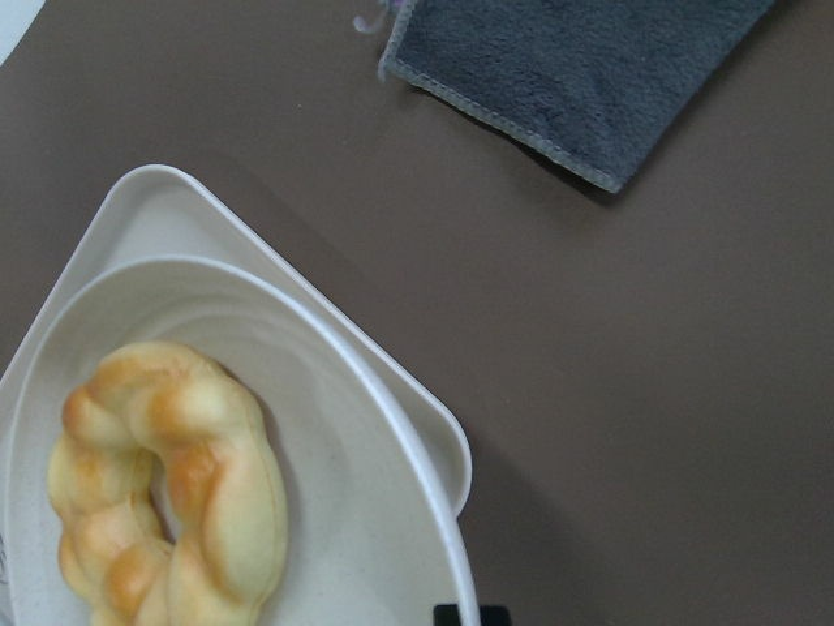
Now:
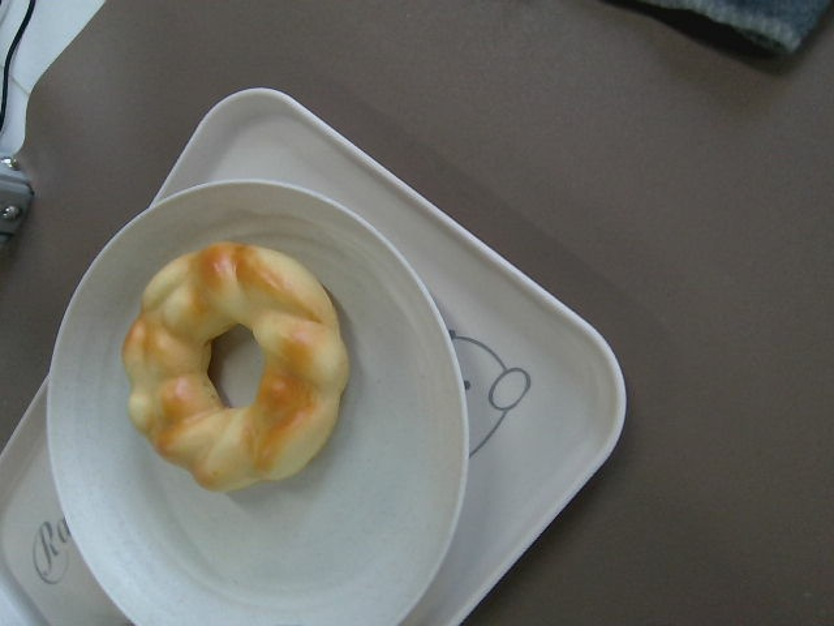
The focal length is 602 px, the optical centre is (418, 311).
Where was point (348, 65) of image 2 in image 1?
[246, 144]
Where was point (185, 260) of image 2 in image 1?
moved
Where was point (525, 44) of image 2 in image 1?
[401, 148]
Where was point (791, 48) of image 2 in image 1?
[614, 191]
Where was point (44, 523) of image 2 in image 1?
out of view
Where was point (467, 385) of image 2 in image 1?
moved
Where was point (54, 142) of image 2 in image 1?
out of view
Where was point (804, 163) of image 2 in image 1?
[618, 286]
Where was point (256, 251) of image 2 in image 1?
moved
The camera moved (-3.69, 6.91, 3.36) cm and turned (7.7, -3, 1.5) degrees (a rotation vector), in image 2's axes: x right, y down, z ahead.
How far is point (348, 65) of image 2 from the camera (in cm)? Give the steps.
Same point in image 1: (246, 144)
Lens distortion: small
With the camera's turn undone = (246, 144) rotated by (-7.7, 3, -1.5) degrees = (281, 234)
Shift in y = 234 − 65 = 169 px
Pixels from centre = 234 − 311 = -77 px
Depth = (focal length × move down − pixels from centre × move ahead) ÷ shift = (602 × 6.91 − (-77) × 3.36) ÷ 169 = (4159.82 − (-258.72)) ÷ 169 = 4418.54 ÷ 169 = 26.1 cm
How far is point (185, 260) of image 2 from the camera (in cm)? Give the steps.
Same point in image 1: it moved, so can't triangulate
Estimated depth ≈ 25.7 cm
